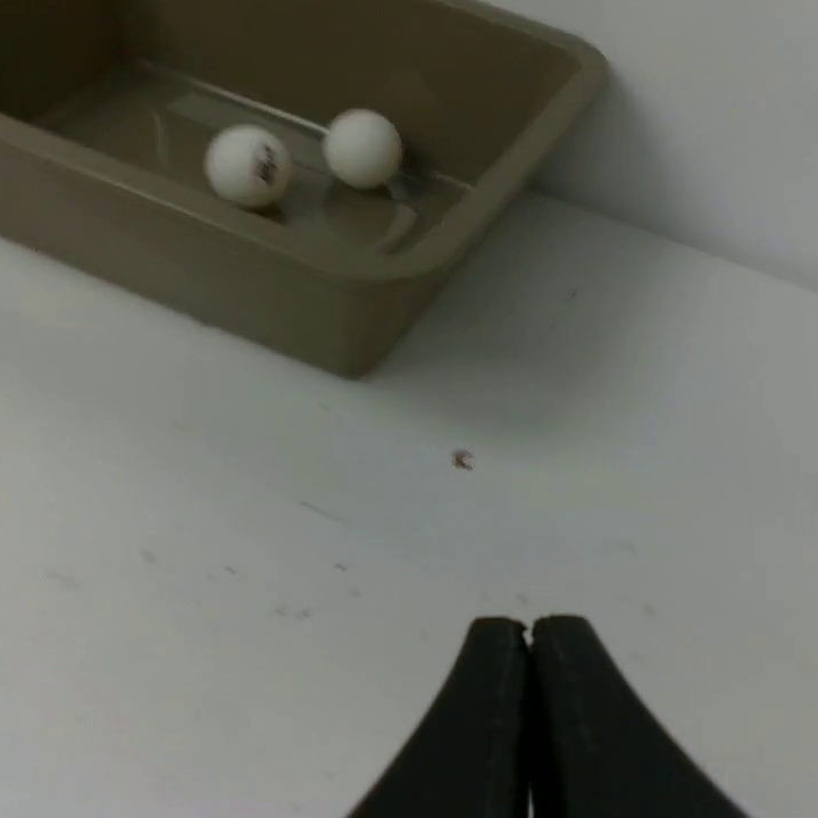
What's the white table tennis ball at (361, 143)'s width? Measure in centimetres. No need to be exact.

4

